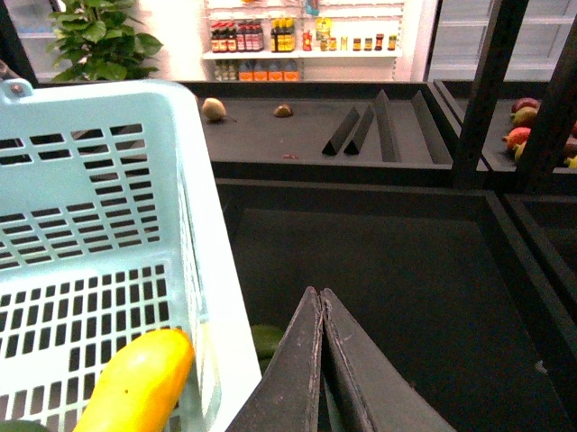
foreground pick, the surface at (354, 379) vs the surface at (83, 356) = surface at (354, 379)
the surface at (186, 133) observed depth (cm) = 25.1
the surface at (91, 297) depth estimate (cm) = 36.5
viewer distance to the surface at (21, 306) (cm) = 35.2
the surface at (64, 361) z-depth (cm) = 32.2
range to the surface at (511, 325) (cm) = 58.8
